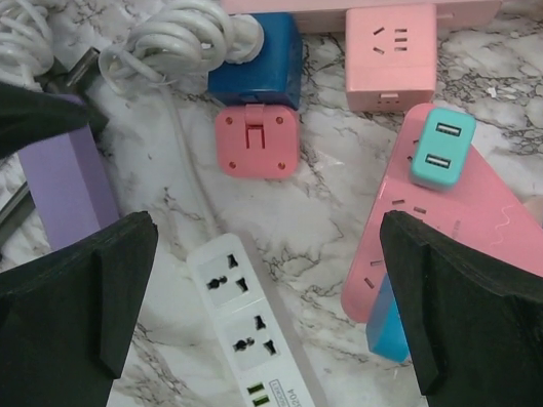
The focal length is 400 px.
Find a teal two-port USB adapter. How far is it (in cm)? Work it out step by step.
Location: (449, 130)
Endpoints: (419, 141), (466, 157)
Size in pixels = sqrt((466 - 419)**2 + (157 - 141)**2) = 50 px
Actual size ~ 2.5 cm
Distance = focal length * actual size / size in pixels = 400 * 2.5 / 50 = 20.0 cm
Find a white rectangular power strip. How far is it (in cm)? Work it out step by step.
Location: (259, 339)
Endpoints: (222, 346), (288, 316)
Size in pixels = sqrt((288 - 222)**2 + (346 - 316)**2) = 72 px
Actual size ~ 5.4 cm
Distance = focal length * actual size / size in pixels = 400 * 5.4 / 72 = 30.0 cm
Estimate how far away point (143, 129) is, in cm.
36.6
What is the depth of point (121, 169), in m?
0.37
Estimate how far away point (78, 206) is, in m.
0.32
